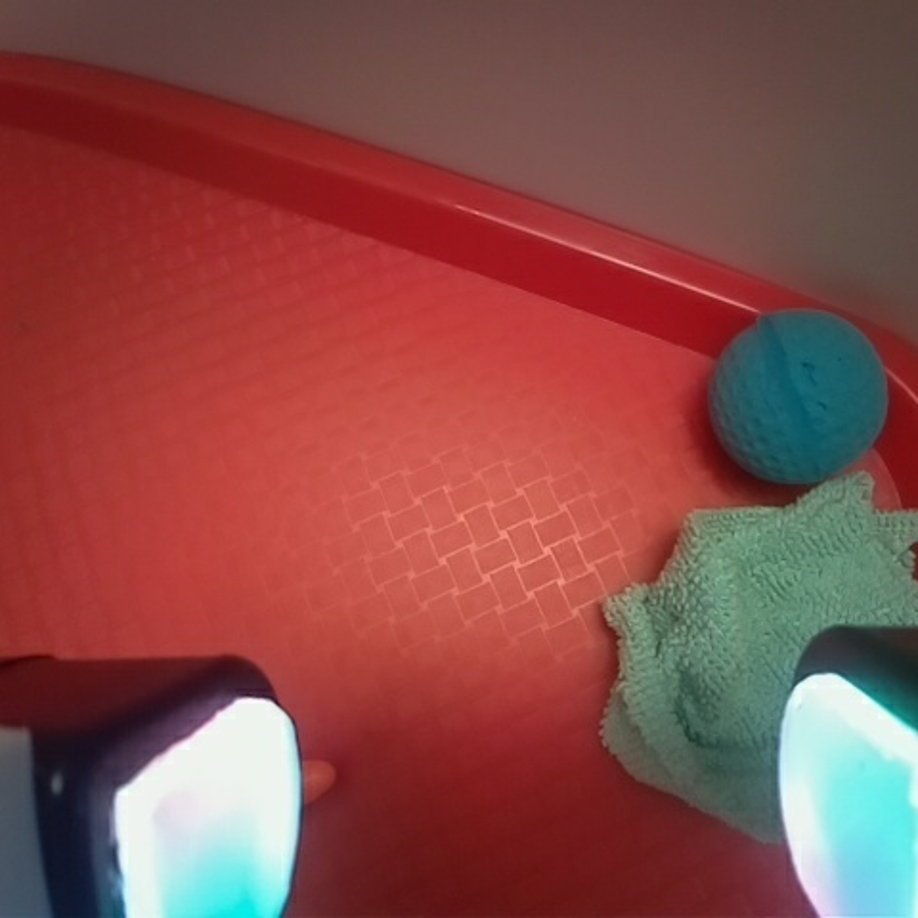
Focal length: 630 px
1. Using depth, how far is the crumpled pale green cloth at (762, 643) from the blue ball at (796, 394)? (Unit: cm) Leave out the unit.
5.2
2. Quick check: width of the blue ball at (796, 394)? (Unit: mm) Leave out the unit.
37
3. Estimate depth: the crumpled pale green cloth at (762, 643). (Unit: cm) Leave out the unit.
13.0
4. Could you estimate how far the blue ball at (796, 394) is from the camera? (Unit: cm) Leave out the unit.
13.1
